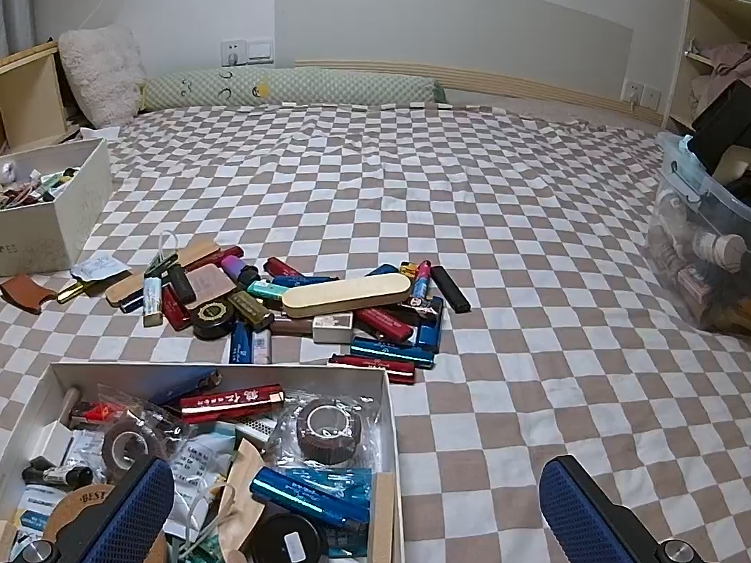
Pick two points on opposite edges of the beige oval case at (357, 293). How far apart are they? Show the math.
True span ≈ 13.3 cm
Edge pixels: (282, 304), (410, 286)
Apparent span = √((410 - 282)² + (304 - 286)²) = 129 px
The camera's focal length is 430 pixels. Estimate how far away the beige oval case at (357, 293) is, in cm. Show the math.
Depth = focal length × true span / apparent span = 430 × 13.3 / 129 = 44.3 cm
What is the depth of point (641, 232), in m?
0.643
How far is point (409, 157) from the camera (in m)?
0.806
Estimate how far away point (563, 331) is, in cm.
45.0
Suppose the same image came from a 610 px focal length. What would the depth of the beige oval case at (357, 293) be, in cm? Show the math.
Depth = focal length × true span / apparent span = 610 × 13.3 / 129 = 62.9 cm
